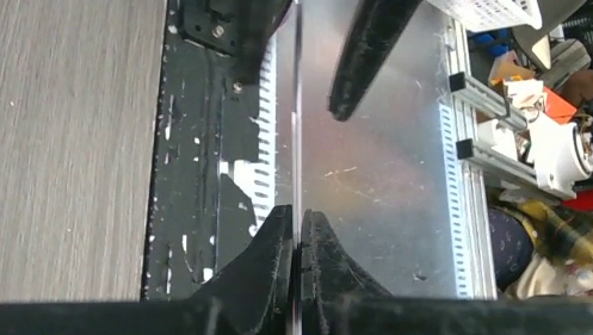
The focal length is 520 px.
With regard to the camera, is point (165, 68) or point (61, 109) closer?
point (61, 109)

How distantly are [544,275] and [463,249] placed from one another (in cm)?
39.0

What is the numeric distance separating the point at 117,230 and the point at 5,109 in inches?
4.47

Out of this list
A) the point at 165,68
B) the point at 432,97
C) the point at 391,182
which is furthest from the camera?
the point at 432,97

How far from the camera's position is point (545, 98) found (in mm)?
1010

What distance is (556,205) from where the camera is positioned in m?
1.031

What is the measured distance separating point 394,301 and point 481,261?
2.672 ft

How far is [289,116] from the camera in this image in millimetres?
544

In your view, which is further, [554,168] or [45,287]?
[554,168]

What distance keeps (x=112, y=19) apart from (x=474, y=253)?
60.6 cm

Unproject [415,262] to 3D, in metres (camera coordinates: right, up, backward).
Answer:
(0.152, -0.121, -0.659)

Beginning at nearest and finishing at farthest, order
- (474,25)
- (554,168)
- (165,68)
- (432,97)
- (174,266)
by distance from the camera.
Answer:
1. (174,266)
2. (165,68)
3. (432,97)
4. (474,25)
5. (554,168)

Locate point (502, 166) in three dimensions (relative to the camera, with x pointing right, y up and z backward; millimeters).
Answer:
(353, 2, -875)

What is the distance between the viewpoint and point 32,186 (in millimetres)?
348

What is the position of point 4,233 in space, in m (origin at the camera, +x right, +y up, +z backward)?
(-0.186, -0.042, -0.330)

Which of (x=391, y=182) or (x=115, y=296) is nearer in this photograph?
(x=115, y=296)

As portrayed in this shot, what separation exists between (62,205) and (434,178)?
527mm

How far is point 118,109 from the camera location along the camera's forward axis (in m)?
0.406

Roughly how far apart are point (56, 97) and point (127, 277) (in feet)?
0.462

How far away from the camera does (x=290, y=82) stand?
554 millimetres

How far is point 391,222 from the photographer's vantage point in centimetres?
64.1

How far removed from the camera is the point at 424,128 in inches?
29.52

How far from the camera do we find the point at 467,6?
0.804 meters
